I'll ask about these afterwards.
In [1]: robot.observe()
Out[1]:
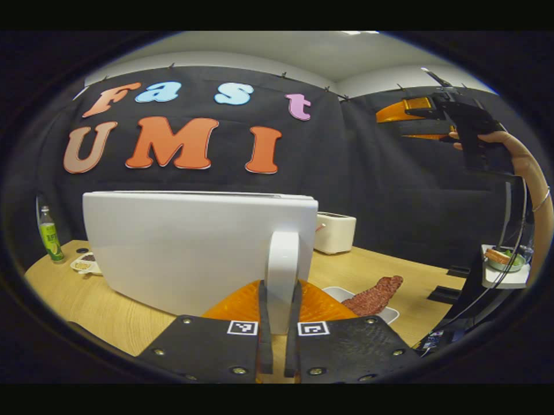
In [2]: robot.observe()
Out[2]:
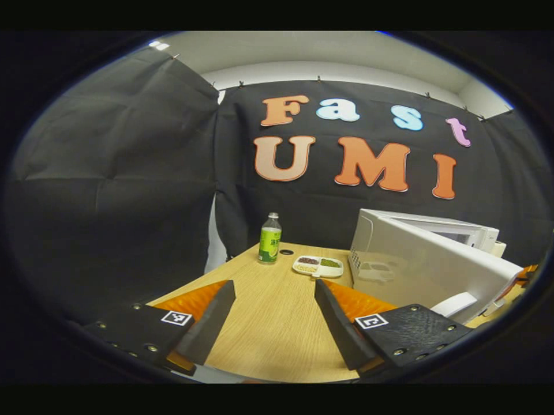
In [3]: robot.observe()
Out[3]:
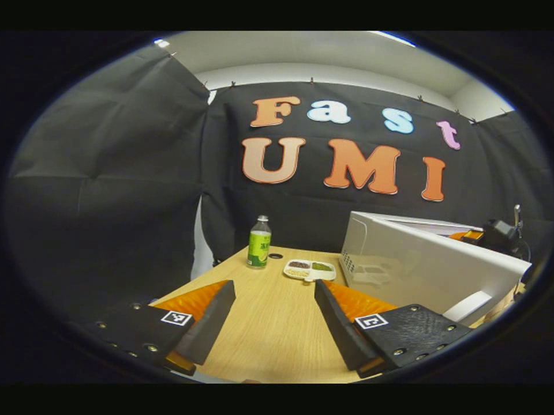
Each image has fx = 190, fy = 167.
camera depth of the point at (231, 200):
103 cm
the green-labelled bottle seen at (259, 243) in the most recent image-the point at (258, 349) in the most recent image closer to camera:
the point at (258, 349) in the most recent image
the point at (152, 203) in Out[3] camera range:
68 cm
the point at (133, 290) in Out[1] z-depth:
17 cm
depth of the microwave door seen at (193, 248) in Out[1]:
15 cm
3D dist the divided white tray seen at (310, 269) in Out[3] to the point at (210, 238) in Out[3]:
72 cm
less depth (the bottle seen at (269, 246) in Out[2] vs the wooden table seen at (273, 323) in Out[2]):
the wooden table
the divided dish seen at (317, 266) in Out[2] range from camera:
58 cm
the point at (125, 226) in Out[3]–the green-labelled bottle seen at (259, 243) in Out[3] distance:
55 cm
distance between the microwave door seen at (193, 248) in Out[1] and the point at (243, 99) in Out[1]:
94 cm
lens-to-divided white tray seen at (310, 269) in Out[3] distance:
57 cm
